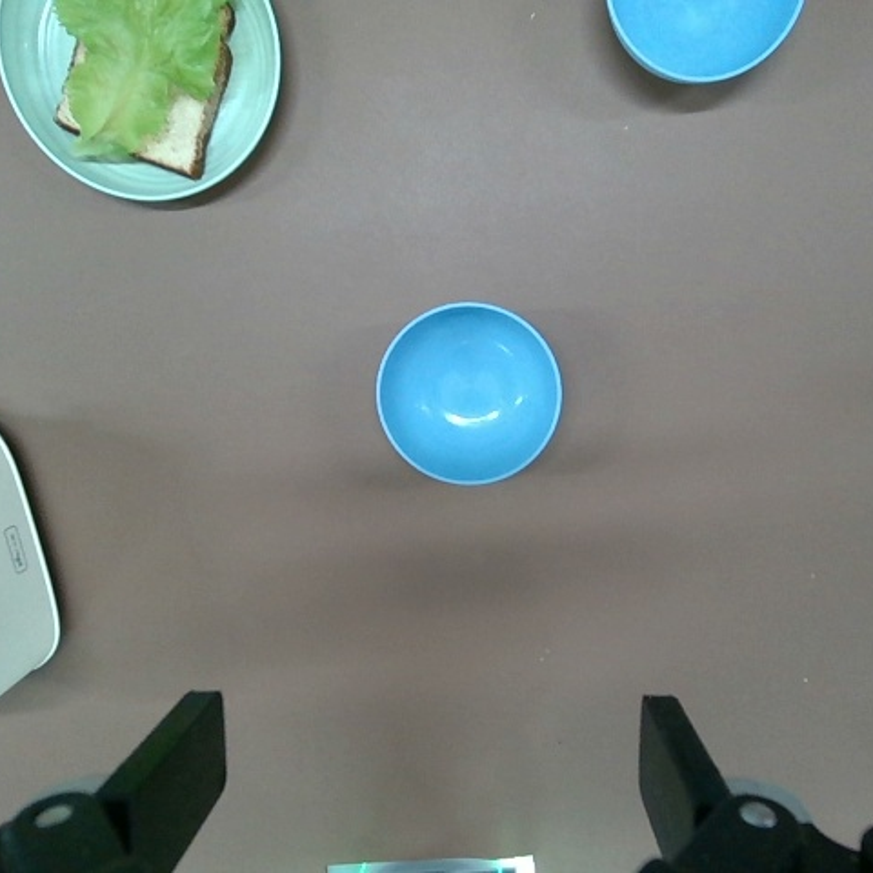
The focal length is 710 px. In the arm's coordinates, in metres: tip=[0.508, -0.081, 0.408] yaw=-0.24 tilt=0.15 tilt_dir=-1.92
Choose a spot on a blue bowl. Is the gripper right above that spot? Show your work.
Blue bowl: at (468, 377)
Spot straight below the gripper: (474, 404)
Error right in the image: about -0.004 m
Error up in the image: about 0.021 m
Image right, in the arm's axes = (cos(yaw), sin(yaw)) = (cos(-0.24), sin(-0.24)) = (0.971, -0.238)
Image up, in the arm's axes = (-sin(yaw), cos(yaw)) = (0.238, 0.971)
Move = error right * image right + error up * image up = -0.004 * (0.971, -0.238) + 0.021 * (0.238, 0.971) = (0.001, 0.021) m
New position = tip + move = (0.508, -0.081) + (0.001, 0.021) = (0.509, -0.060) m
Length of the move = sqrt(0.001^2 + 0.021^2) = 0.021 m
Lined up (within 0.02 m)? 0.021 >= 0.02, so no
